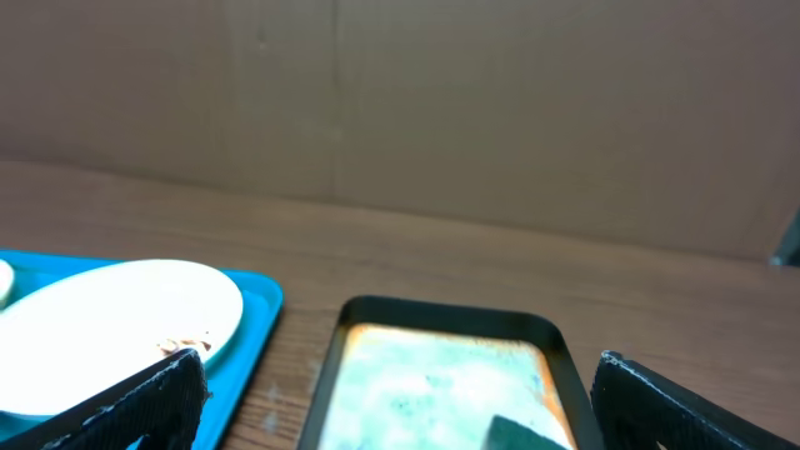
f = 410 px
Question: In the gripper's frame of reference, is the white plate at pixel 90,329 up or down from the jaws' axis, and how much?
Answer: Down 15.6 centimetres.

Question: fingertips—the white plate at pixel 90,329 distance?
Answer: 37.0 centimetres.

